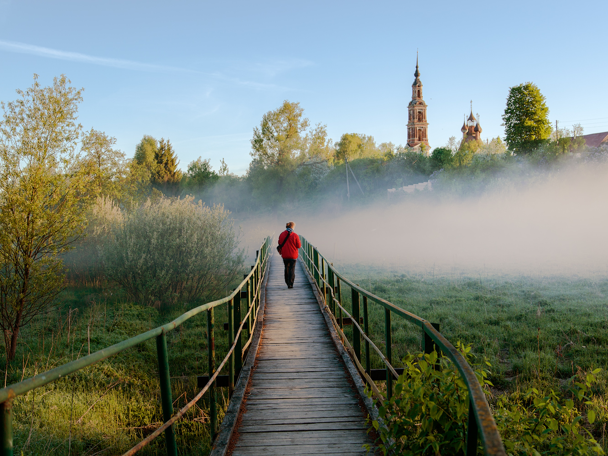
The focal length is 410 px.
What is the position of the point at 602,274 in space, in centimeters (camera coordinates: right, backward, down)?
(1285, -1781, 200)

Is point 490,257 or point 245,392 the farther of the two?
point 490,257

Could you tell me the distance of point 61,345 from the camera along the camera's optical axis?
32.8 ft

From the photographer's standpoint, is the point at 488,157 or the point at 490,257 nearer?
the point at 490,257

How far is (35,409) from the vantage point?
6.62 meters

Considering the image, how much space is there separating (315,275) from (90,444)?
8.18m

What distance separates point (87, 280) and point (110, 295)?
3.49 meters

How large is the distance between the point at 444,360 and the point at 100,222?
18.3 meters

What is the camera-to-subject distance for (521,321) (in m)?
11.0

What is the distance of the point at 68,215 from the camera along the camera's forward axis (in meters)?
9.50

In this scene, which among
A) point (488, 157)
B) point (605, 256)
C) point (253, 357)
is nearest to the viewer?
point (253, 357)

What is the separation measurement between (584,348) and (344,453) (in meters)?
7.84

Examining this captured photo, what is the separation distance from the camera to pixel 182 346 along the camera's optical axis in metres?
10.6

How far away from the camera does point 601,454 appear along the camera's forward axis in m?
1.93

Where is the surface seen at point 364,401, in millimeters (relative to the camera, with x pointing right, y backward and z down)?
(627, -4262, 1813)

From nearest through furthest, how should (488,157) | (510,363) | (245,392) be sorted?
(245,392), (510,363), (488,157)

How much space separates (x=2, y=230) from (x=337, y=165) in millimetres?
48055

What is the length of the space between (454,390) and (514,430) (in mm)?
821

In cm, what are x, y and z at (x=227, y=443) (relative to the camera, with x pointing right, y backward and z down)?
(-63, -332, 177)

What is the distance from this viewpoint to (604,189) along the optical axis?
3399 cm

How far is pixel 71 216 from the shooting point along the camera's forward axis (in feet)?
31.5

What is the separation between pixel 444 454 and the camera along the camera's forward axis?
6.61ft

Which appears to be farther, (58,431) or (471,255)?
(471,255)
